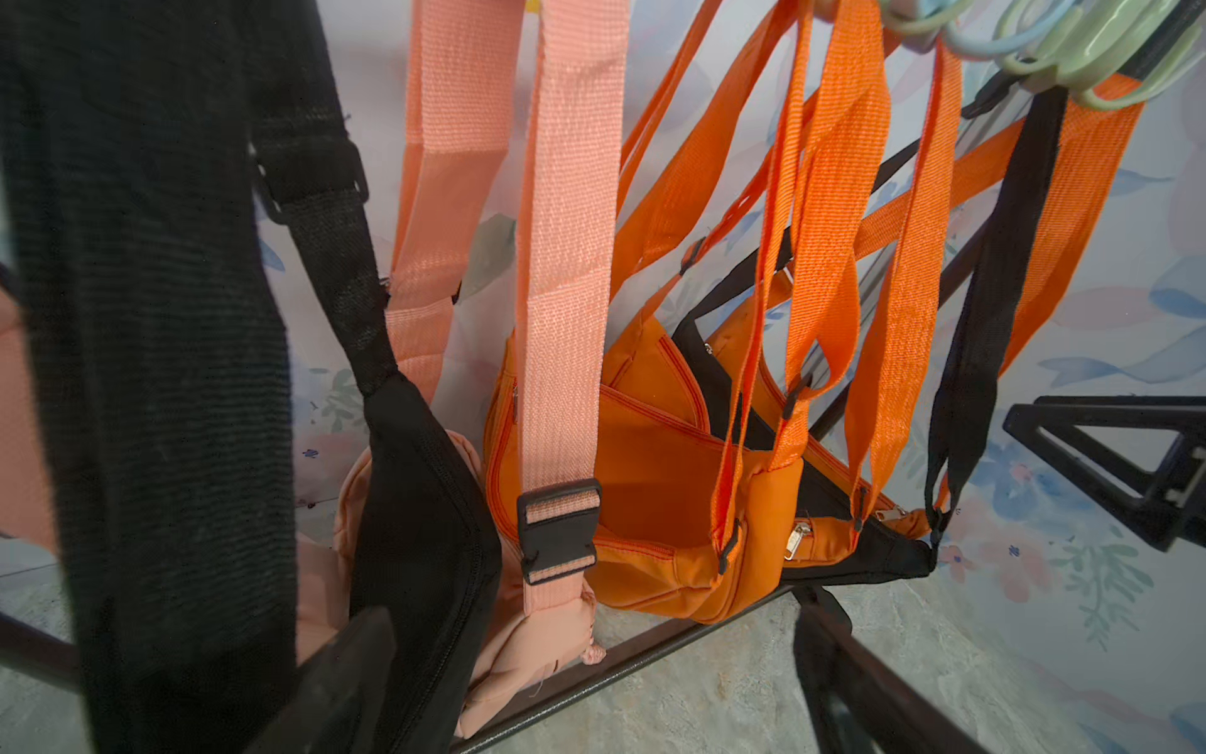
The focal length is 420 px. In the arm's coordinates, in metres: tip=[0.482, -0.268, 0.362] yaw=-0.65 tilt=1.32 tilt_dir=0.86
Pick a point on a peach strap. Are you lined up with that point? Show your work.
Peach strap: pixel (567, 210)
Spot straight below the gripper: below the image
Offset right in the image ≈ -0.018 m
Offset up in the image ≈ 0.090 m
Image right, in the arm's axes = (cos(yaw), sin(yaw)) = (cos(-0.65), sin(-0.65)) = (0.796, -0.605)
Image up, in the arm's axes = (-sin(yaw), cos(yaw)) = (0.605, 0.796)
Move = offset right · image right + offset up · image up = -0.018 · (0.796, -0.605) + 0.090 · (0.605, 0.796) = (0.040, 0.083) m
Goal = tip + move = (0.482, -0.268) + (0.040, 0.083) = (0.522, -0.185) m
Distance to move = √(0.040² + 0.083²) = 0.092 m
Lined up (within 0.02 m)? 0.092 ≥ 0.02, so no
